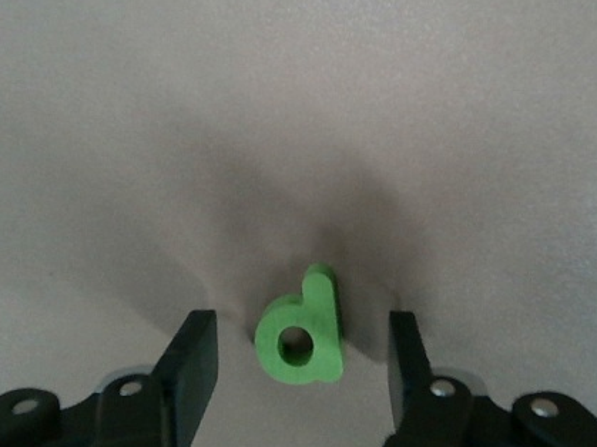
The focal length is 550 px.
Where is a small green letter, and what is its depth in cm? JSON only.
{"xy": [309, 362], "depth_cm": 15.6}
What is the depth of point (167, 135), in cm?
15.7
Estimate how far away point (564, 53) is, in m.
0.144
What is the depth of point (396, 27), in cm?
14.7
